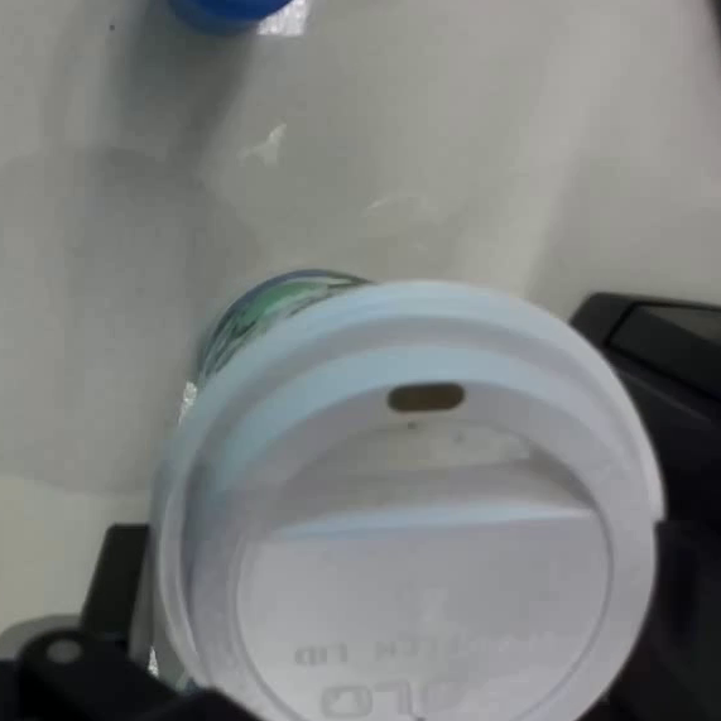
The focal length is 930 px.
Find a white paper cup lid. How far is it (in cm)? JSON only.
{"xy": [423, 549], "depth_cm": 15.1}
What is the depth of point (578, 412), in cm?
14.6
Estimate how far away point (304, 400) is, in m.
0.145
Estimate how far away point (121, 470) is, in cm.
27.6
